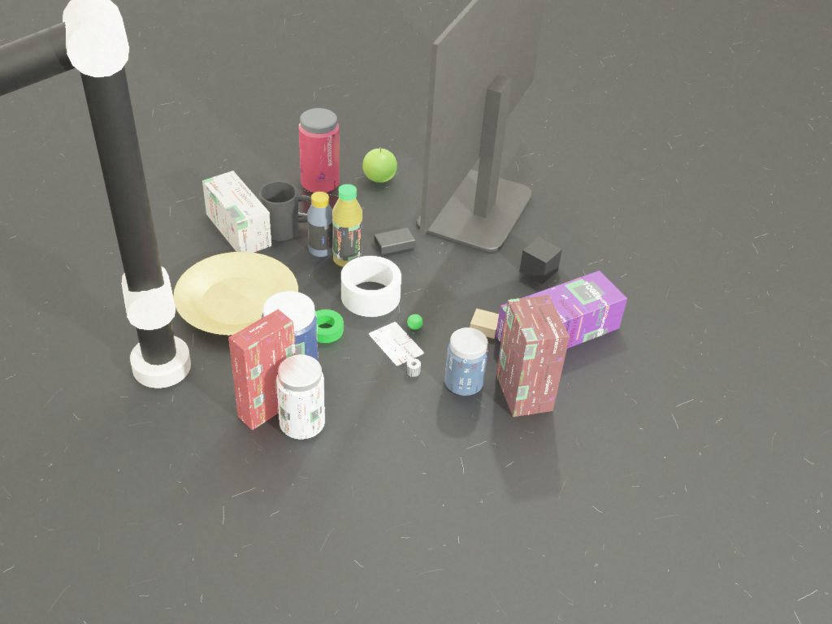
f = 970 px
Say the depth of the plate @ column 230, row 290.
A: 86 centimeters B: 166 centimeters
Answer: B: 166 centimeters
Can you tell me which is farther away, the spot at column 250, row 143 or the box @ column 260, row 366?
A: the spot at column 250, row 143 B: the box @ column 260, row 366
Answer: A: the spot at column 250, row 143
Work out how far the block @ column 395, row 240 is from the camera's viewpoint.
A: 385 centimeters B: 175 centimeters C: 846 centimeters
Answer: B: 175 centimeters
